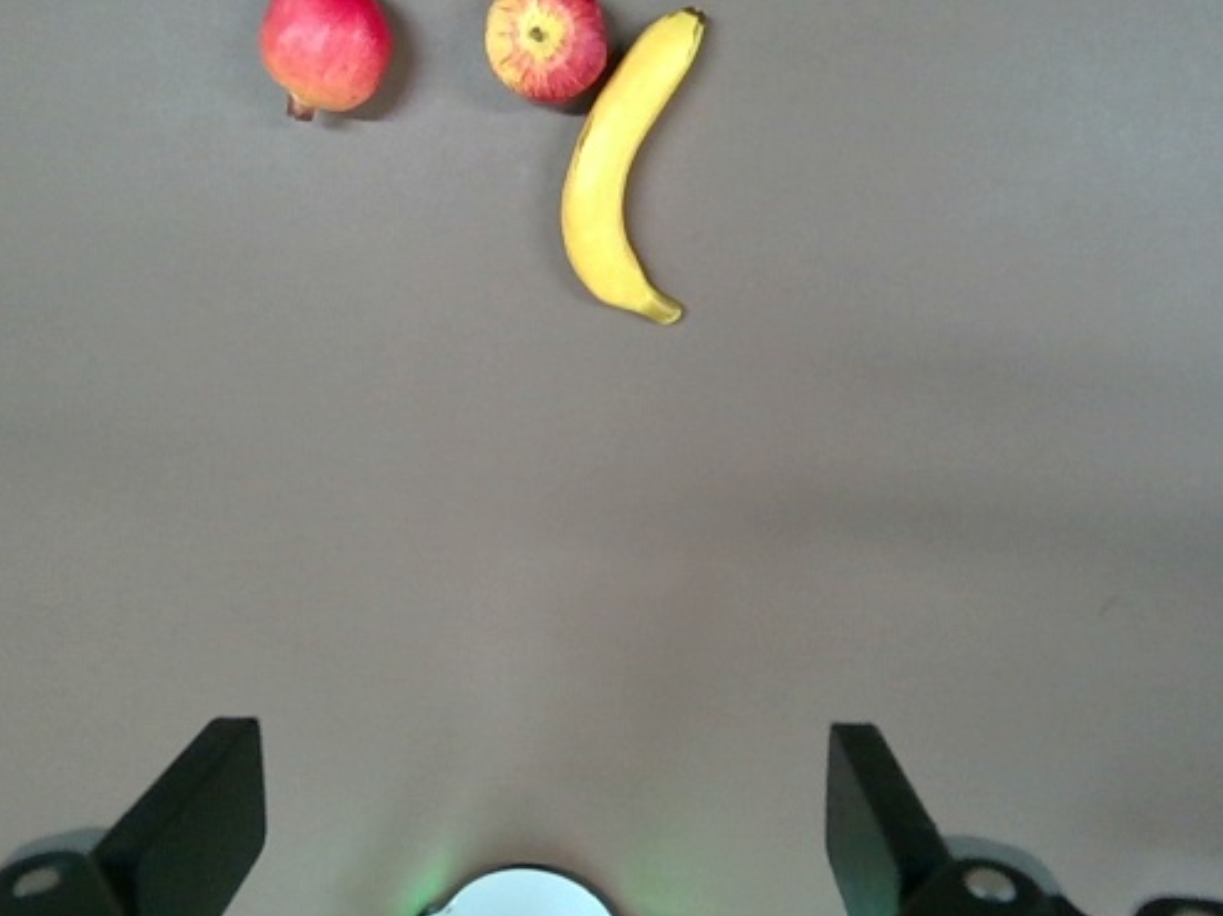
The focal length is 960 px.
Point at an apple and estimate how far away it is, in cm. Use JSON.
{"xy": [543, 16], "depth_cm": 54.4}
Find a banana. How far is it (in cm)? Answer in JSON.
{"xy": [659, 58], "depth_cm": 57.1}
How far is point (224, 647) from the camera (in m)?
0.716
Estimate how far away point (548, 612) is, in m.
0.693
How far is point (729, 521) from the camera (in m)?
0.668
